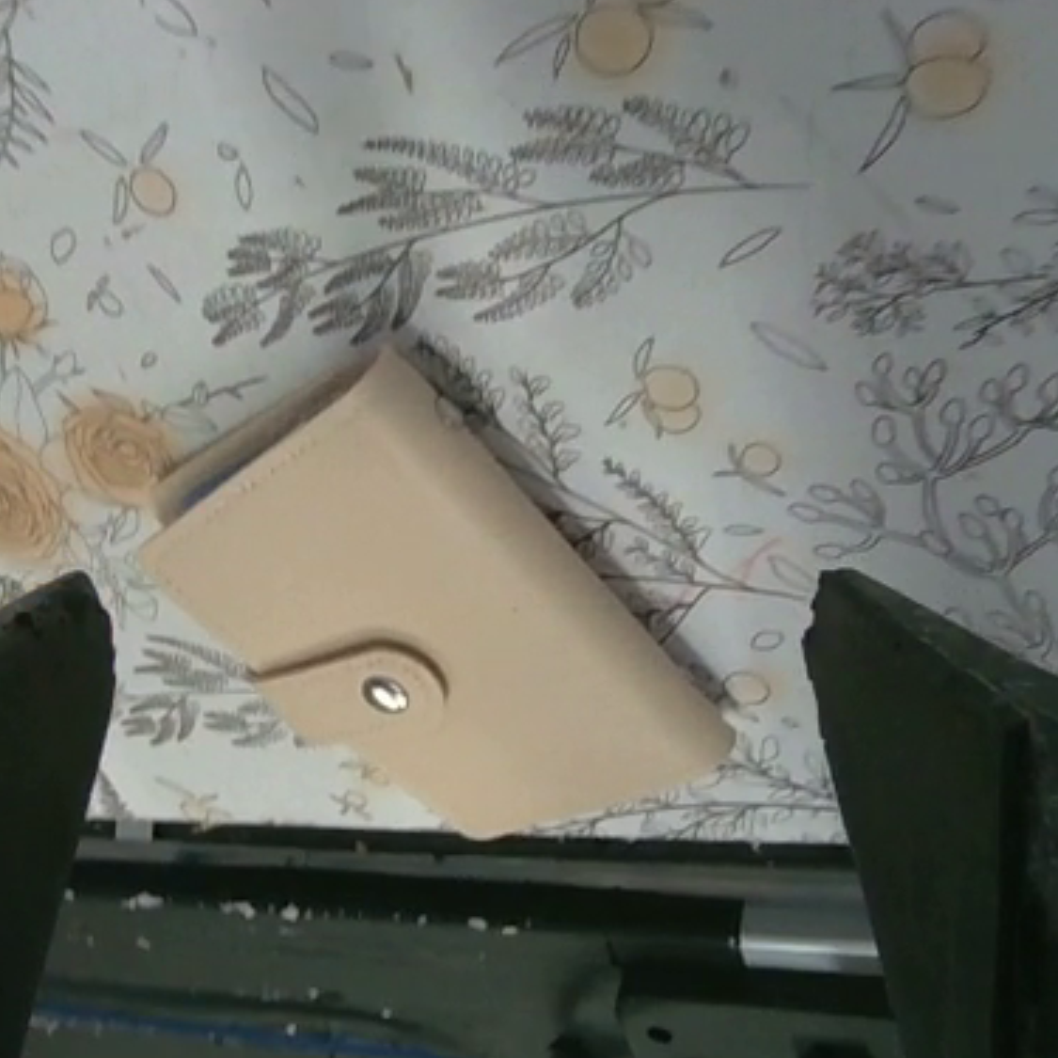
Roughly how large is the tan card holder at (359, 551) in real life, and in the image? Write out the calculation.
Physical span ~ 10.7 cm
Edges: (242, 426), (582, 811)
Span in pixels = sqrt((582 - 242)**2 + (811 - 426)**2) = 514 px
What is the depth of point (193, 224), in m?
0.22
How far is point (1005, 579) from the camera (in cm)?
21.2
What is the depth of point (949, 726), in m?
0.11
